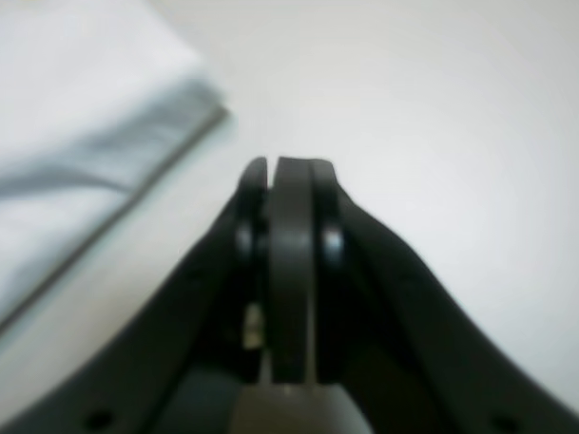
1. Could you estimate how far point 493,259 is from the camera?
Somewhere near 158 millimeters.
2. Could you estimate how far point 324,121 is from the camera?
Somewhere near 164 millimeters.
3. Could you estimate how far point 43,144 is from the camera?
Somewhere near 152 millimeters.
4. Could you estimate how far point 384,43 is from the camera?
Somewhere near 166 millimeters.
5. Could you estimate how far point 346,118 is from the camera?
Somewhere near 164 millimeters.
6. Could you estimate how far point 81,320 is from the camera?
Somewhere near 164 millimeters.
